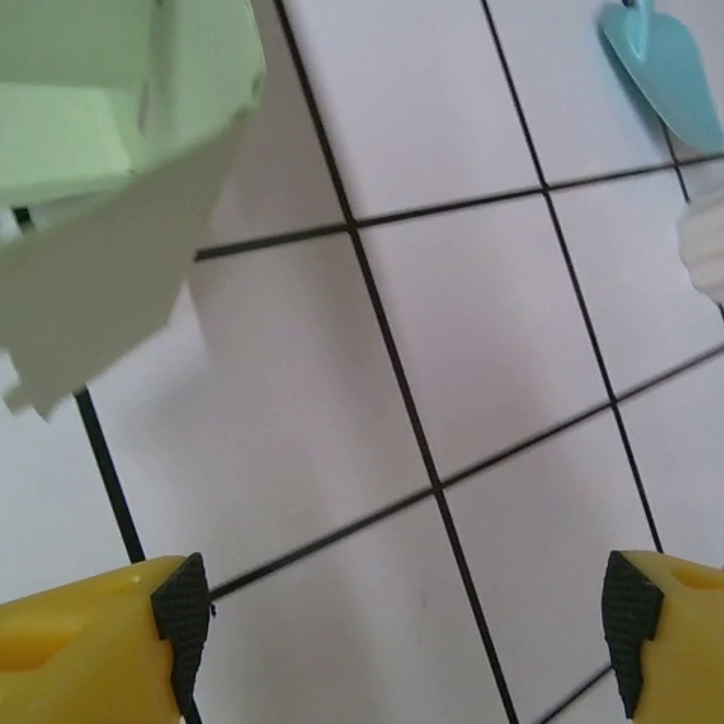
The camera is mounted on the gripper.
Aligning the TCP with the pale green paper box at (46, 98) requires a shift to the left.
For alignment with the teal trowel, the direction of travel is right.
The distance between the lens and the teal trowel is 0.306 meters.
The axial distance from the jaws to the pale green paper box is 0.119 meters.
